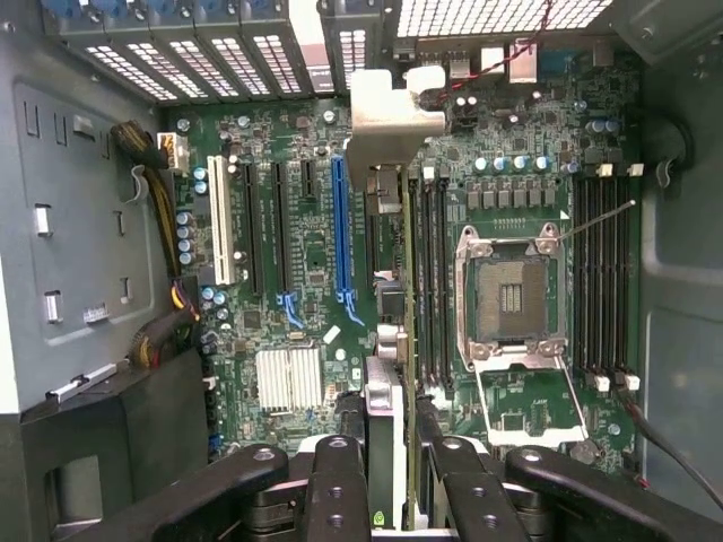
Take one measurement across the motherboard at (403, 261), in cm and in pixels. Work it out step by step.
Actual size ≈ 31.6 cm
Edge pixels: (182, 261), (638, 261)
Size in the image = 638 - 182 = 456 px
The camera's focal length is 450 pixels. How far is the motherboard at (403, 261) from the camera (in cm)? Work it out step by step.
Distance = focal length * actual size / size in the image = 450 * 31.6 / 456 = 31.2 cm
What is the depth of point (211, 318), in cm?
31.5
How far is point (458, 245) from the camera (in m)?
0.308
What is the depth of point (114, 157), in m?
0.250
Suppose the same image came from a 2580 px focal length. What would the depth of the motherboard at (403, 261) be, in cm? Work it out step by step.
Distance = focal length * actual size / size in the image = 2580 * 31.6 / 456 = 178.8 cm
